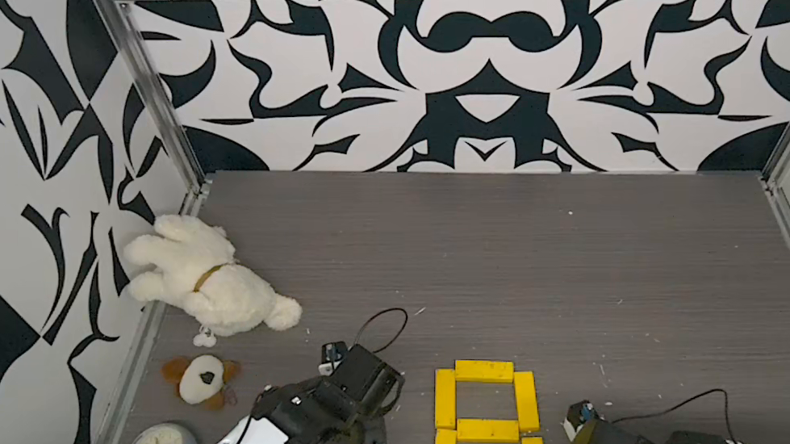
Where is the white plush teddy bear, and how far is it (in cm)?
(187, 261), 96.9 cm
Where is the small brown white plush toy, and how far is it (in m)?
(202, 380), 0.919 m
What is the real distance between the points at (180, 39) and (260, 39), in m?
0.13
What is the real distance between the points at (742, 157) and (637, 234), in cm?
29.0
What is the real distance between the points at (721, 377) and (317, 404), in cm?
66.2
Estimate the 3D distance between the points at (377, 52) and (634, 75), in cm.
46.3
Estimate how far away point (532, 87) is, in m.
1.12
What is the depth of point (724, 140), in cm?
121.8
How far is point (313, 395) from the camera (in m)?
0.65
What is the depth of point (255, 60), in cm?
106.2
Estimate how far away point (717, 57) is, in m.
1.08
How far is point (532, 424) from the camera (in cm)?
89.7
